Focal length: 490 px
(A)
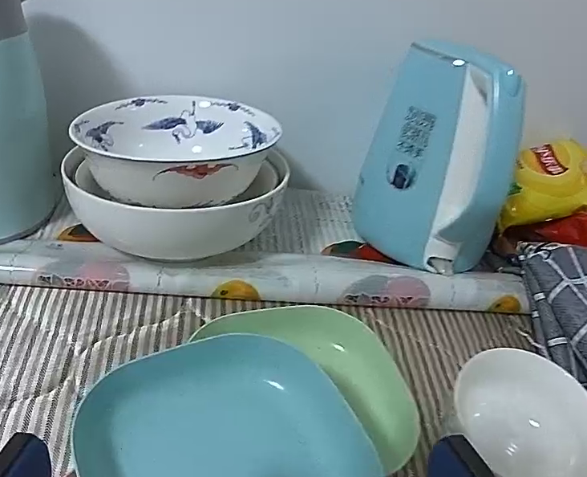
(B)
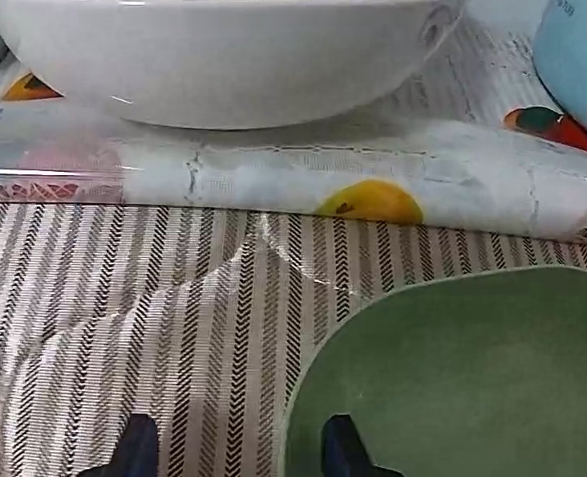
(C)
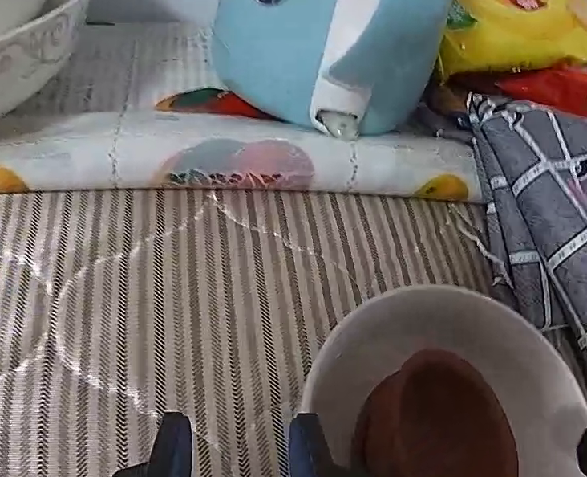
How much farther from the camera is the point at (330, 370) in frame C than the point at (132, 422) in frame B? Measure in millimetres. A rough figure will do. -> 48 mm.
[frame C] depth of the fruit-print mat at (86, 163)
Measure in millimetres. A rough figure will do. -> 223 mm.
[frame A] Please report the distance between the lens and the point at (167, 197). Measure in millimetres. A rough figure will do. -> 355 mm.
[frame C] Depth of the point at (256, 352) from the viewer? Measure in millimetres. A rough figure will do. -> 208 mm.
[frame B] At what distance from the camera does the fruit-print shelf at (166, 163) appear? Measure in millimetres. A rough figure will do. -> 159 mm.
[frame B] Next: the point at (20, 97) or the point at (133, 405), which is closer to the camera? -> The point at (133, 405).
